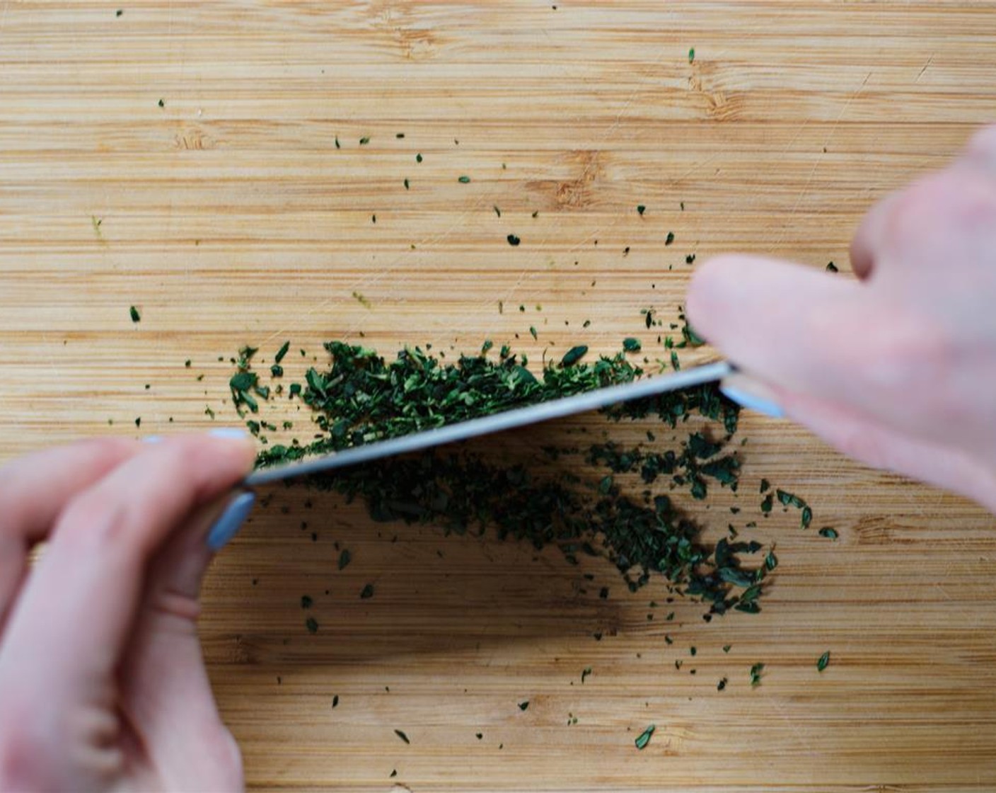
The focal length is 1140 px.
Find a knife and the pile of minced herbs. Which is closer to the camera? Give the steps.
Knife: at (494, 421), depth: about 25.6 cm
Pile of minced herbs: at (525, 488), depth: about 28.2 cm
Comparison: 25.6 < 28.2
Answer: knife
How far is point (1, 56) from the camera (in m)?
0.29
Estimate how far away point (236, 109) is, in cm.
28.8
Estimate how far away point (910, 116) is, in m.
0.29
